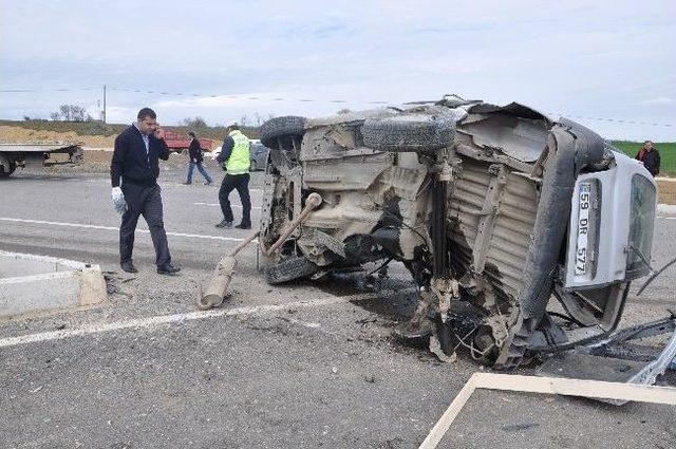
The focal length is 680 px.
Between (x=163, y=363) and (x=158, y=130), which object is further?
(x=158, y=130)

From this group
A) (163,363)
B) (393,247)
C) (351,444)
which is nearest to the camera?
(351,444)

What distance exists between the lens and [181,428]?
326 cm

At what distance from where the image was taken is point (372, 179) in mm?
4898

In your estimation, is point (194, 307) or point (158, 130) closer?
point (194, 307)

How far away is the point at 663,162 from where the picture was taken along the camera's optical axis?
30.9 metres

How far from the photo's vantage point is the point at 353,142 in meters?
5.11

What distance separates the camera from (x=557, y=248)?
3.80m

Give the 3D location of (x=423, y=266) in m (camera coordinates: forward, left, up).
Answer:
(4.99, -0.63, -0.31)

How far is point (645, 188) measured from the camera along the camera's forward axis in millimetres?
4199

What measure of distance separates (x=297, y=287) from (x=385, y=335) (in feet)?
4.56

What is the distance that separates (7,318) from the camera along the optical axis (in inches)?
184

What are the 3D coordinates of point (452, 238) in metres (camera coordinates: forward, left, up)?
(4.47, -0.76, -0.09)

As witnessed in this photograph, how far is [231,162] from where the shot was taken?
949 centimetres

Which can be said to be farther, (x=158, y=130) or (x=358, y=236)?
(x=158, y=130)

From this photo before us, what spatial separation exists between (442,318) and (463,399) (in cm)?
83

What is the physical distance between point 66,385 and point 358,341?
72.8 inches

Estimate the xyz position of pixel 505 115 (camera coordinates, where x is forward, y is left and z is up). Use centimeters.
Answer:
(423, -105, 68)

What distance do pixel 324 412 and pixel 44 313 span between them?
2.42 metres

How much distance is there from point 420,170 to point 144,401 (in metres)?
2.21

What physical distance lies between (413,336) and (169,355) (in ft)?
5.05

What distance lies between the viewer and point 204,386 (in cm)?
374

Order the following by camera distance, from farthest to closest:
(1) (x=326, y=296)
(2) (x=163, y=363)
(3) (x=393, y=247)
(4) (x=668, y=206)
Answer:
(4) (x=668, y=206) > (1) (x=326, y=296) > (3) (x=393, y=247) > (2) (x=163, y=363)
